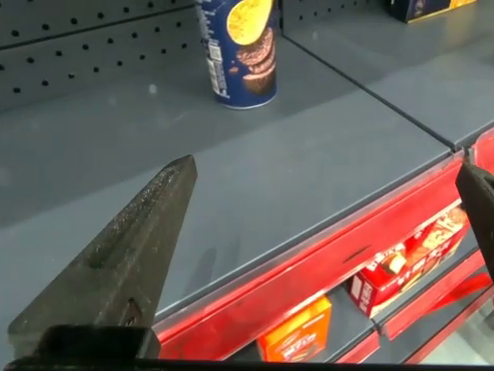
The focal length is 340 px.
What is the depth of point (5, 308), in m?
0.185
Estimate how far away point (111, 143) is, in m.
0.271
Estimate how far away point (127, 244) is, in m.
0.085
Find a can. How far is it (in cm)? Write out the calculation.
Position in the image: (236, 21)
Edges: (206, 54), (275, 53)
Size in the image = √((275 - 206)² + (54 - 53)²) = 69 px
True size ≈ 5.5 cm
Distance = focal length × true size / size in the image = 340 × 5.5 / 69 = 27.1 cm
